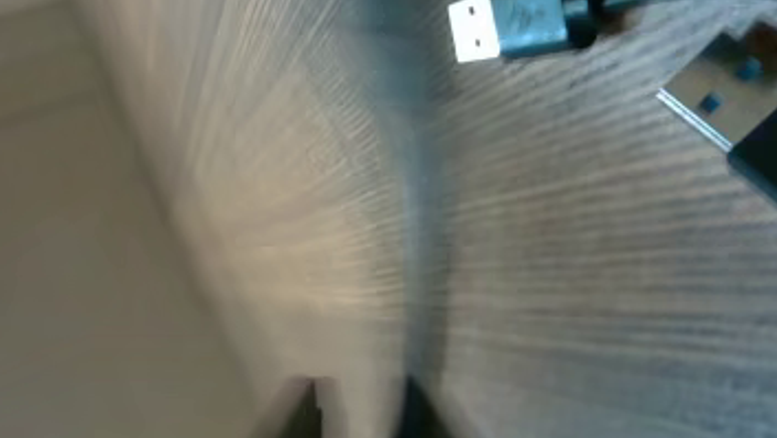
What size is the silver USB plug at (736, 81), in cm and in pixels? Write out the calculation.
Actual size ≈ 1.2 cm
Endpoints: (691, 123), (761, 59)
Size in the image = √((761 - 691)² + (123 - 59)²) = 95 px
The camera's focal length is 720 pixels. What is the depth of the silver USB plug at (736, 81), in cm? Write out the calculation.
Depth = focal length · actual size / size in the image = 720 · 1.2 / 95 = 9.1 cm
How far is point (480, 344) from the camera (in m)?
0.212
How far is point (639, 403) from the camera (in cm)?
15.3
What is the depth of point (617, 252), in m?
0.139
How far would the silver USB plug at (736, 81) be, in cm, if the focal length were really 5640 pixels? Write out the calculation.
Depth = focal length · actual size / size in the image = 5640 · 1.2 / 95 = 71.2 cm
